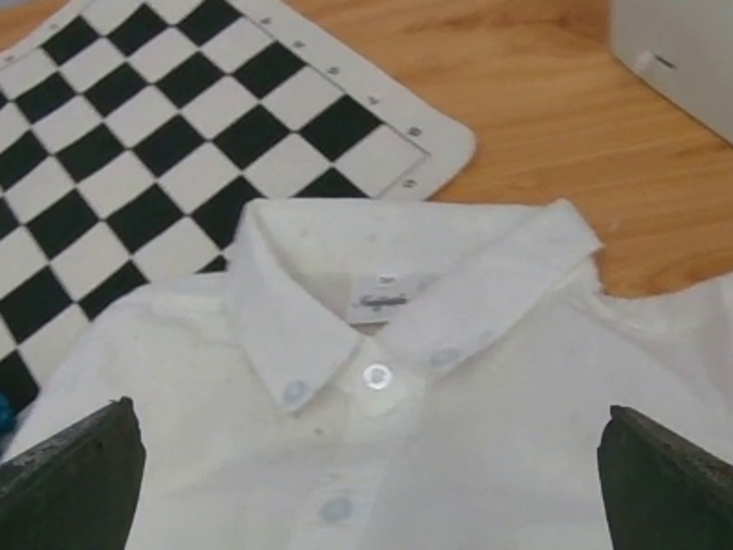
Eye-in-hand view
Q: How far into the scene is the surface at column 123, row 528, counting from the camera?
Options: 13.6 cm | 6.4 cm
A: 13.6 cm
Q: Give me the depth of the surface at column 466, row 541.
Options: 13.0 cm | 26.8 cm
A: 26.8 cm
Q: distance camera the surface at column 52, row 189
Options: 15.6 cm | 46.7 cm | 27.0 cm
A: 46.7 cm
